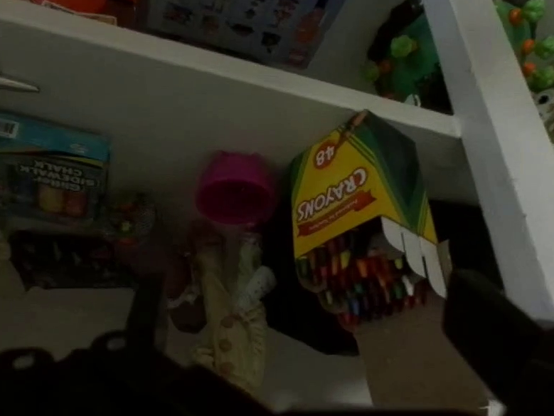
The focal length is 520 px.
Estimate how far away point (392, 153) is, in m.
0.341
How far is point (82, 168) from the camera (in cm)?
36.2
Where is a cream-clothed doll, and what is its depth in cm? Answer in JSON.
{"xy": [228, 321], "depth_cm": 42.7}
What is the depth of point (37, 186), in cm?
38.2
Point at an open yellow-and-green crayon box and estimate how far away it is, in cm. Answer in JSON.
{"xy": [356, 186], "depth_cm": 32.6}
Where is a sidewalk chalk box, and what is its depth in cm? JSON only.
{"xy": [44, 166], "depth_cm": 36.1}
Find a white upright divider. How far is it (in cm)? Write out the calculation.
Location: (513, 152)
Edges: (472, 177), (553, 145)
Apparent size = sqrt((553 - 472)^2 + (177 - 145)^2) = 87 px
Physical size ≈ 5.5 cm
Depth = focal length * physical size / apparent size = 520 * 5.5 / 87 = 32.9 cm
